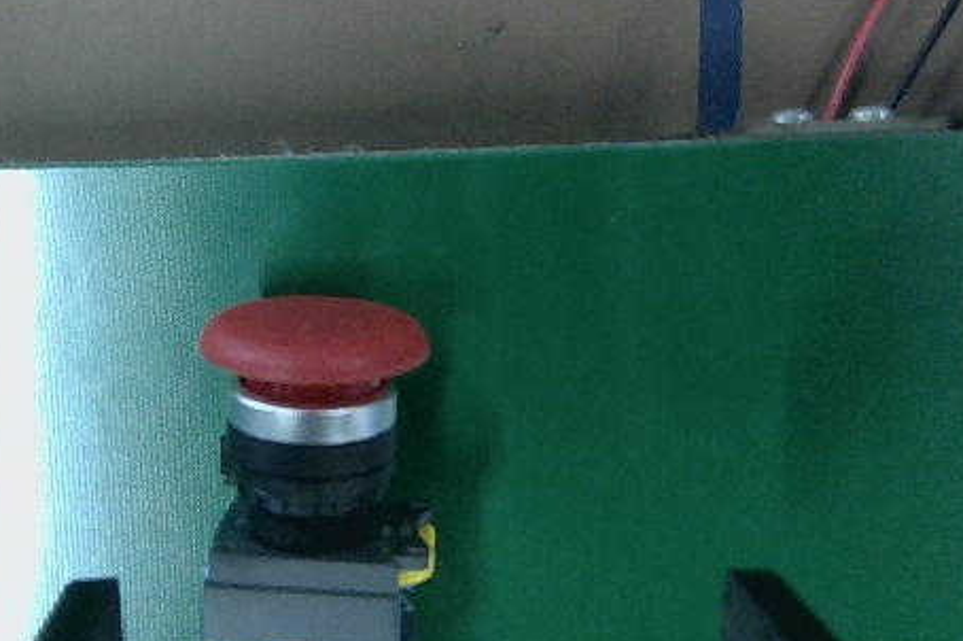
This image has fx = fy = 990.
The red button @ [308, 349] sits 4.4 cm from the gripper's fingertips.
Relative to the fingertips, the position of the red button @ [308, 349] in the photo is higher.
